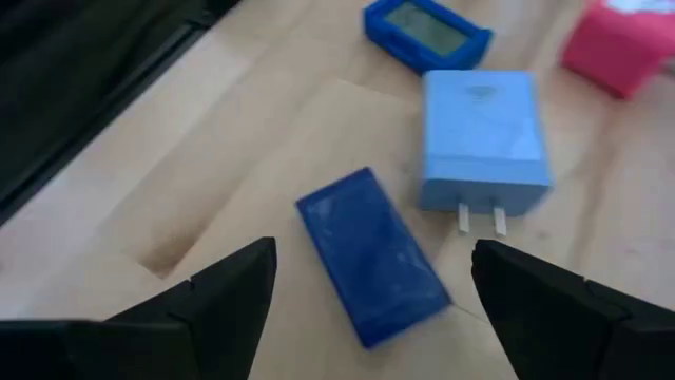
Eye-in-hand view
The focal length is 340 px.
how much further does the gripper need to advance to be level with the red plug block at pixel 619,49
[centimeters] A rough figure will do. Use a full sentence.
The gripper's remaining advance to be level with the red plug block at pixel 619,49 is 6cm.
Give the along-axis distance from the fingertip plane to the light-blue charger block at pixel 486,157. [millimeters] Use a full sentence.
Depth-wise, along the approach, the light-blue charger block at pixel 486,157 lies in front of the fingers by 25mm.
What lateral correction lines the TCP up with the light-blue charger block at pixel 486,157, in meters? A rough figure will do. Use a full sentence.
The side-to-side move that centers the gripper on the light-blue charger block at pixel 486,157 is 0.04m right.
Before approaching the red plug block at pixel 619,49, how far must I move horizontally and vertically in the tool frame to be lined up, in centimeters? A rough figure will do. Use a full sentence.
To center the red plug block at pixel 619,49 on the tool axis, the gripper moves 11cm right and 6cm up.
